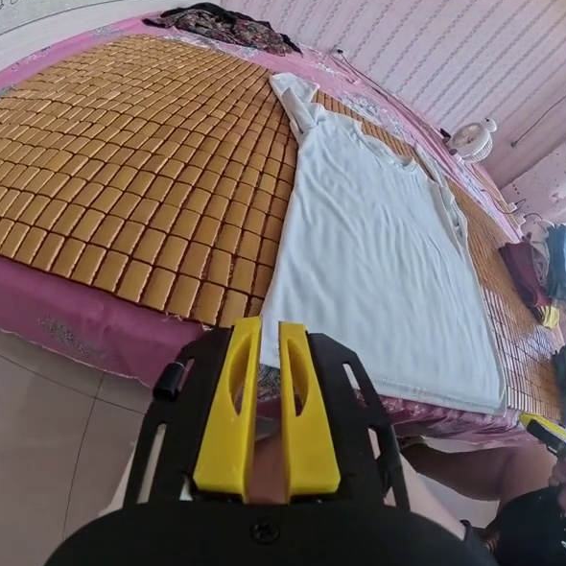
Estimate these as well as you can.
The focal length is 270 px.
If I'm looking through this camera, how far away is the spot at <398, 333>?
458 mm.
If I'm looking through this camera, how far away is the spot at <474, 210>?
1186 mm.
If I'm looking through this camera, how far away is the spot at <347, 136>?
811 mm.
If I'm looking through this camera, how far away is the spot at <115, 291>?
295 mm.
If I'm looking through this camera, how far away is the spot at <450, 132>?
2306 mm.
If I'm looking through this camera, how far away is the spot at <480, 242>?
980 mm.
